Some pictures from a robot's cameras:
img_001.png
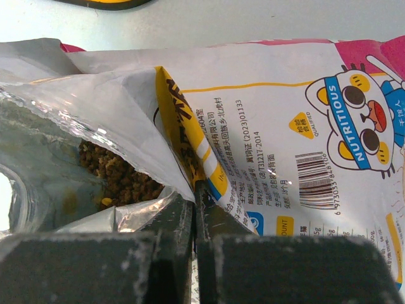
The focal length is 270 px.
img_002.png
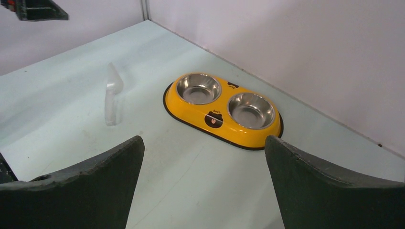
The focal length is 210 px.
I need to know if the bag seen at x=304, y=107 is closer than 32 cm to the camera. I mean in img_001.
Yes

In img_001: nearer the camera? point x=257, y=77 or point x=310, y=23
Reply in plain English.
Of point x=257, y=77 and point x=310, y=23, nearest the camera position is point x=257, y=77.

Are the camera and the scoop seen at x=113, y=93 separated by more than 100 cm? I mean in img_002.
No

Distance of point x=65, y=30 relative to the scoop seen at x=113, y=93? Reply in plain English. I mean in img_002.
Going straight from the scoop seen at x=113, y=93 to point x=65, y=30 covers 36.5 cm.

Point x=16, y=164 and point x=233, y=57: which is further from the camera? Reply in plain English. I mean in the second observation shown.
Given point x=16, y=164 and point x=233, y=57, the farther one from the lens is point x=233, y=57.

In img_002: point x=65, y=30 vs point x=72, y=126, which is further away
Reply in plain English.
From the camera's viewpoint, the farther of point x=65, y=30 and point x=72, y=126 is point x=65, y=30.

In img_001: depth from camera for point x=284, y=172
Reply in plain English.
Looking through the camera, point x=284, y=172 is about 13.9 cm away.

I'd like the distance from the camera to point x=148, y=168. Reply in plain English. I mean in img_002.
Point x=148, y=168 is at a depth of 49.7 cm.

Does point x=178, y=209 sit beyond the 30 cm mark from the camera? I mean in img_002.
Yes

